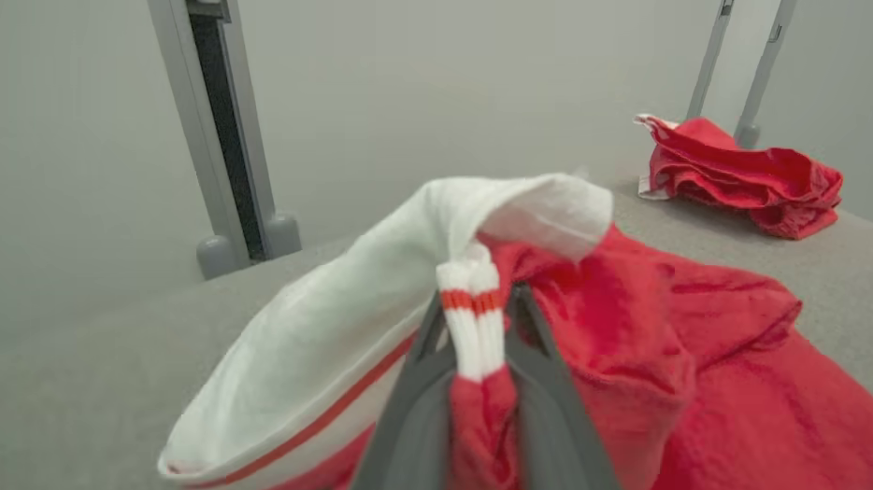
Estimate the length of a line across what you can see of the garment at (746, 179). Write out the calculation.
Physical size ≈ 15.4 cm
Edge pixels: (655, 147), (834, 210)
Apparent size = √((834 − 655)² + (210 − 147)²) = 190 px
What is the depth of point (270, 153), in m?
0.549
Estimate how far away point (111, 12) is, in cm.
39.1
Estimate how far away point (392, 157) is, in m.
0.655
